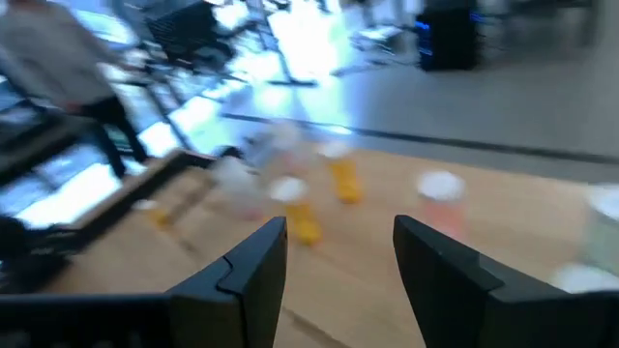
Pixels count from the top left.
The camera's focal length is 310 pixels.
Q1. Point 38,122 further away than point 435,115? True or false?
A1. false

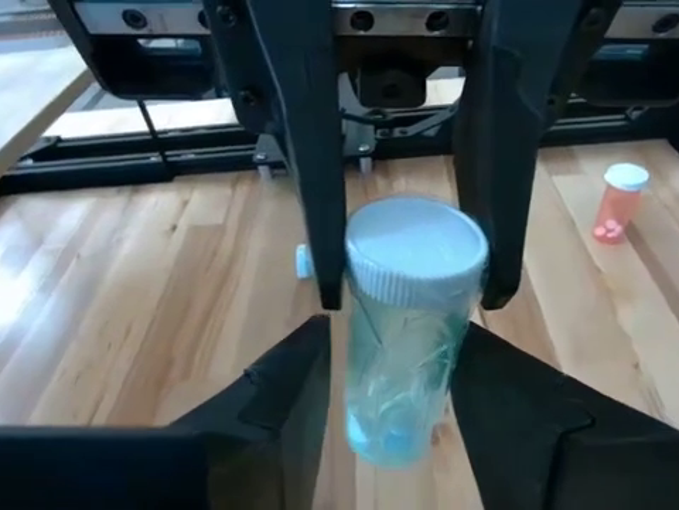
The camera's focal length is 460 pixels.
Q2. Point 109,149 further away than point 495,200? True or false?
A2. true

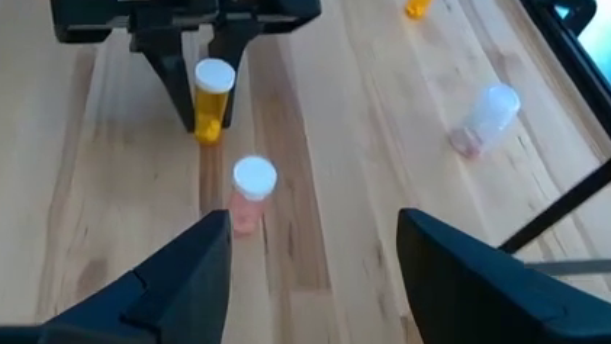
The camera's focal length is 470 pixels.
Q3. Point 28,106 further away than point 16,237? True or false?
A3. true

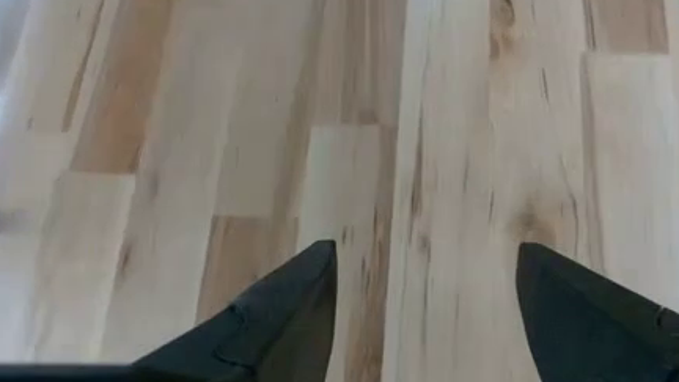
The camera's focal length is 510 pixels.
Q4. Point 352,268 further away than point 35,194? True or false?
A4. false

